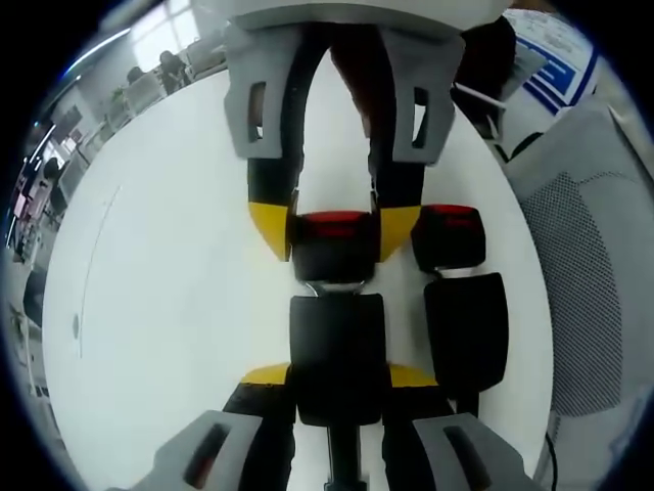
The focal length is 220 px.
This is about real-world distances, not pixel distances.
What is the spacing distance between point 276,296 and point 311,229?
0.05 meters

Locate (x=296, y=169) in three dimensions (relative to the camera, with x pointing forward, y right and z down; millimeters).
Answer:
(98, -19, -45)

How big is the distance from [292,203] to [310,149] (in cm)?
10.8

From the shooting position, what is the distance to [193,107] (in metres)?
0.27

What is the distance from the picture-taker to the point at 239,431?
4.8cm

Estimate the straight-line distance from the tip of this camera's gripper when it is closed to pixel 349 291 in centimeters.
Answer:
4.3

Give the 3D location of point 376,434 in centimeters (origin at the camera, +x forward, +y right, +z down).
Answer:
(10.4, 2.6, 11.0)

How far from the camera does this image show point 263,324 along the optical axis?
13.1 centimetres

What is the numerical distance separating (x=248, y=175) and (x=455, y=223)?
12.3 cm

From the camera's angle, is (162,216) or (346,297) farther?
(162,216)

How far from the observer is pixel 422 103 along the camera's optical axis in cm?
7.0

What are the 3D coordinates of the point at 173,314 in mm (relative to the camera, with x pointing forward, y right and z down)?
(133, -130, 42)

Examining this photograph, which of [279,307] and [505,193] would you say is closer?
[279,307]

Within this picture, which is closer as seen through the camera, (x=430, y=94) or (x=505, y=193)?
(x=430, y=94)

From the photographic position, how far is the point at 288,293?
5.46 inches

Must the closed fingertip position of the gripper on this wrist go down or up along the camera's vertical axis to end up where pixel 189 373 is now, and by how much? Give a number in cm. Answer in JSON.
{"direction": "down", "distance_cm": 2.4}

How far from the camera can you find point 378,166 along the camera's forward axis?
0.09 meters

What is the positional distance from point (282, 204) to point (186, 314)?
115 mm

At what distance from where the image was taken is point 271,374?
88 millimetres

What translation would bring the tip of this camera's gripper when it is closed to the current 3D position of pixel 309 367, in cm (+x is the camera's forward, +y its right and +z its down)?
(-2.4, -1.6, -1.0)

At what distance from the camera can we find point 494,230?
0.15 m

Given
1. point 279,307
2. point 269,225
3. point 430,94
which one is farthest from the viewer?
point 279,307

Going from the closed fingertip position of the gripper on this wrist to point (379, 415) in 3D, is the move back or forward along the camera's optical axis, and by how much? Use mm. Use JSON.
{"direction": "back", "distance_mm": 32}

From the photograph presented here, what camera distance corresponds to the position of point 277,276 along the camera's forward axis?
0.14 metres

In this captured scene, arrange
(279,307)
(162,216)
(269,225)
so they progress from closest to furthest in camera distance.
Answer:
(269,225), (279,307), (162,216)

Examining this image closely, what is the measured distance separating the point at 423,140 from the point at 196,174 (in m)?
0.22

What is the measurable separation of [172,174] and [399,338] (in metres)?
0.29
